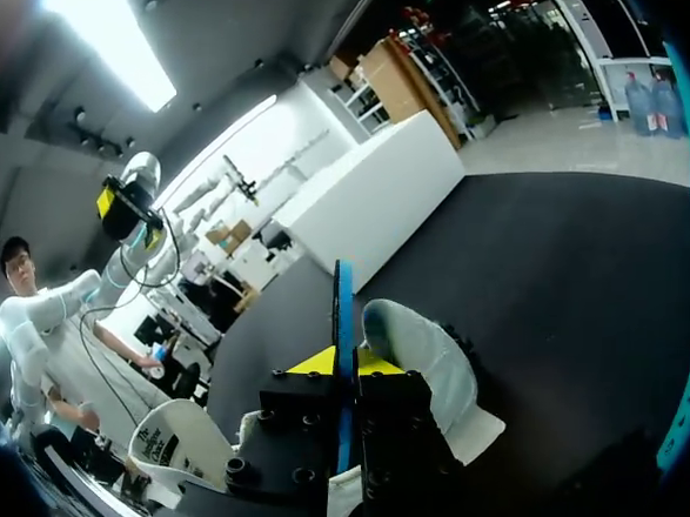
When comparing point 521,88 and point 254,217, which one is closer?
point 521,88

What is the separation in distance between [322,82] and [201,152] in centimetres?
281.4

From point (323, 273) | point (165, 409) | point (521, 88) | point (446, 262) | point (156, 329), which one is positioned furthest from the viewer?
point (156, 329)

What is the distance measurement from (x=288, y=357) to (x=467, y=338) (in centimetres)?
27.2

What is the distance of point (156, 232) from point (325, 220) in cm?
27.3

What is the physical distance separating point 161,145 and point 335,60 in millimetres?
3689

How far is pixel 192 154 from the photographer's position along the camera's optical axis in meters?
3.900

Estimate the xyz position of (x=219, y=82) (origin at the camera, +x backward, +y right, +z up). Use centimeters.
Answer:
(-327.4, -230.2, 320.6)

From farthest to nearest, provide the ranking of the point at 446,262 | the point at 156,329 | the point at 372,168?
the point at 156,329, the point at 372,168, the point at 446,262

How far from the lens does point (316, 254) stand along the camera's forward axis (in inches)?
13.19

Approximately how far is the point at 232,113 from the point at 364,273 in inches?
201.17

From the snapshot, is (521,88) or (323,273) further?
(521,88)

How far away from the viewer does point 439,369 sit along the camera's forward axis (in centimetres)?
10.1

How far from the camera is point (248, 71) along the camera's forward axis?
3.588 metres

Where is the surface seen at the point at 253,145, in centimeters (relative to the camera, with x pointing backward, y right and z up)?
(-426.8, -178.8, 220.8)

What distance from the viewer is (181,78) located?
2369 mm

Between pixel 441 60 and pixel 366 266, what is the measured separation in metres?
3.343

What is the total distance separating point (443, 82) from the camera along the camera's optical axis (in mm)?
2405

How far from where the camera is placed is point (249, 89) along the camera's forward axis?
12.753 ft

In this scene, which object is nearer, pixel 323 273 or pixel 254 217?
pixel 323 273

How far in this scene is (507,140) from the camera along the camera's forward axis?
2.050 m

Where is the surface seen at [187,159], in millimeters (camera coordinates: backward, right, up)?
(-3895, -3089, 1947)

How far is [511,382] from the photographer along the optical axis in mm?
133
